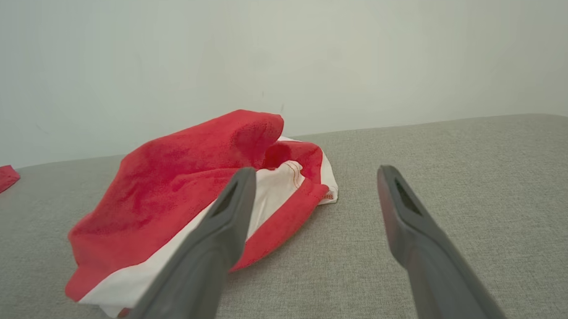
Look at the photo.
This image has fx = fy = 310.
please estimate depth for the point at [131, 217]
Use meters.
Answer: Around 0.236 meters.
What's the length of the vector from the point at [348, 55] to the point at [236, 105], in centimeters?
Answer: About 25.4 centimeters, straight-line.
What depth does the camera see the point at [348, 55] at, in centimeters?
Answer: Maybe 57.5 centimeters.
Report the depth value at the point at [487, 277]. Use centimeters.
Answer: 19.2 centimeters or so.
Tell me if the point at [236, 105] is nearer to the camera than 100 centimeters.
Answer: Yes
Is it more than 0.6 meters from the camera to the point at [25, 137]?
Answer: Yes
